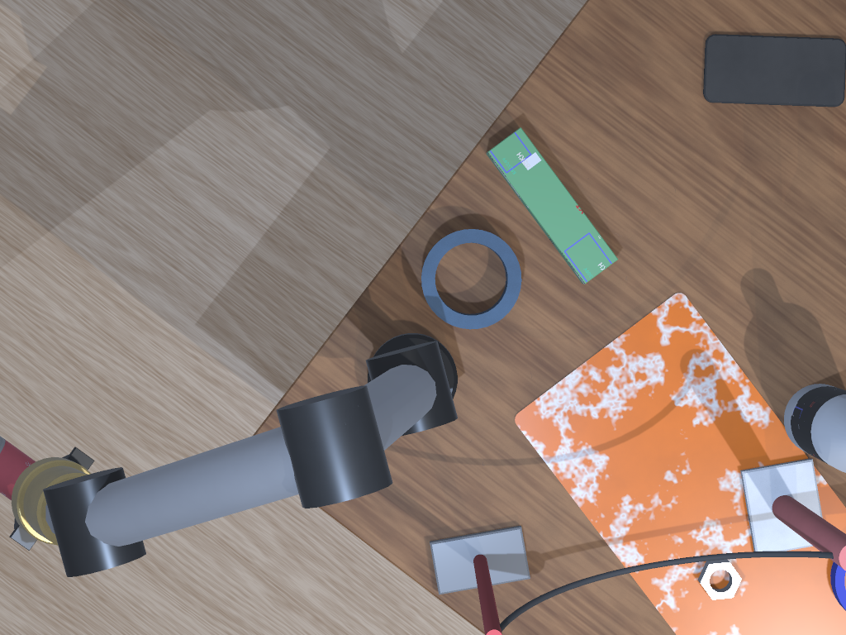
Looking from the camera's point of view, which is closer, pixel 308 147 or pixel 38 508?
pixel 38 508

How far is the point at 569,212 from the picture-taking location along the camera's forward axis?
2.10m

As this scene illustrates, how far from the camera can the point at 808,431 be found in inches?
79.07

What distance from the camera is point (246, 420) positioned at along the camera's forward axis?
305.6cm

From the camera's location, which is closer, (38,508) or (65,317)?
(38,508)

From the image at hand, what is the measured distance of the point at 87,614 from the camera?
3.07m

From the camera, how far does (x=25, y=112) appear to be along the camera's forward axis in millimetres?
3039

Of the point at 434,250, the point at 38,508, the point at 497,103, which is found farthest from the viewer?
the point at 497,103

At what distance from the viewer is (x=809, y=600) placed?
2152mm

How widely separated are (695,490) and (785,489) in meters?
0.10

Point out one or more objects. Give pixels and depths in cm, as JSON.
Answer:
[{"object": "nut", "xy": [729, 588], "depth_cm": 213.4}]

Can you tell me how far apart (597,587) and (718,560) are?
0.432 ft

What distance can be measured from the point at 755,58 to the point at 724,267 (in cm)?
22.4

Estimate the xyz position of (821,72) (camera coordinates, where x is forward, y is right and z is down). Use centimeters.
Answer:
(212.6, 42.2, -26.0)

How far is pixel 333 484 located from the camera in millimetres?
1523

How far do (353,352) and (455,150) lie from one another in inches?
37.43

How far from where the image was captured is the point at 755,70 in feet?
6.97

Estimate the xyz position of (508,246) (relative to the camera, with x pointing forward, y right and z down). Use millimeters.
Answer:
(2092, 89, -74)
